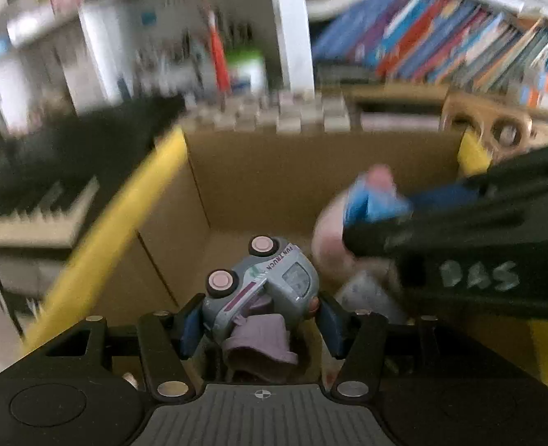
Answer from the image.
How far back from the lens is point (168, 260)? Approximately 23.0cm.
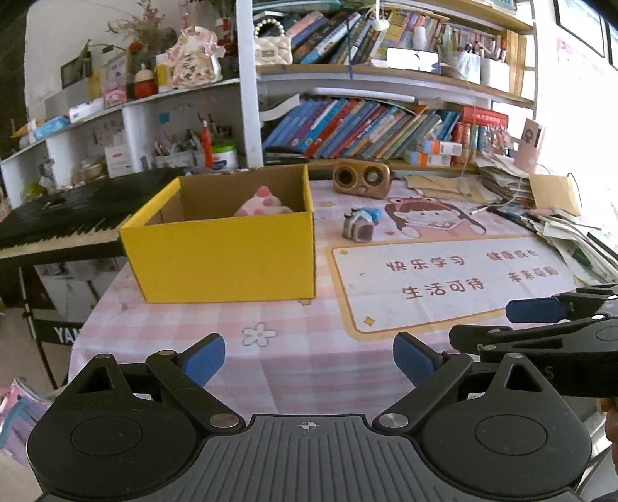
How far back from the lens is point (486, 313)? Approximately 32.3cm.
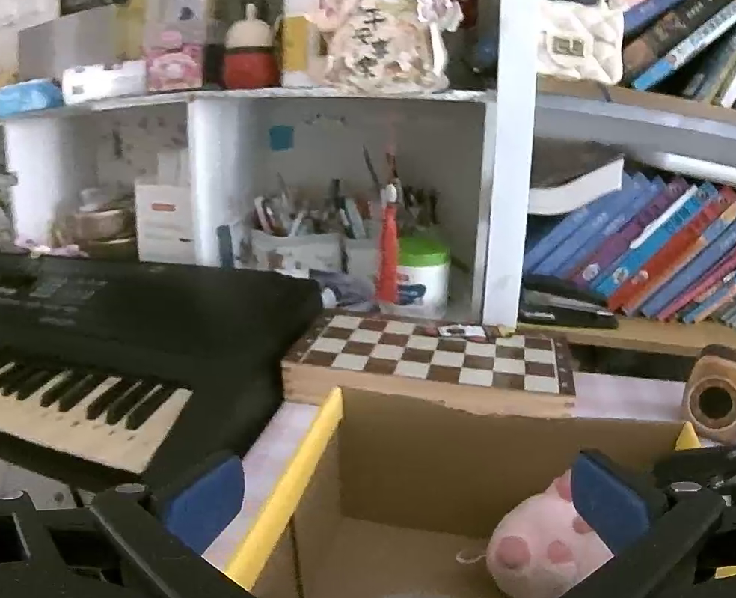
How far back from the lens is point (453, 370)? Approximately 53.0cm.
